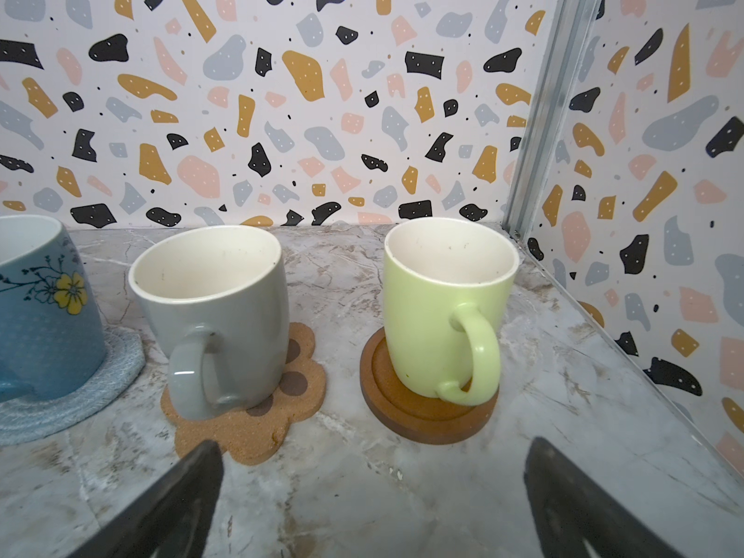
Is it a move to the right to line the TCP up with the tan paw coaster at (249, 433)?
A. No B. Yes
A. No
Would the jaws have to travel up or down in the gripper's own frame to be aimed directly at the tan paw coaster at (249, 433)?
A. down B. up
A. down
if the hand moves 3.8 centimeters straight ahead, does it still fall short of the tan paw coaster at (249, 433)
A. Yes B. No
A. Yes
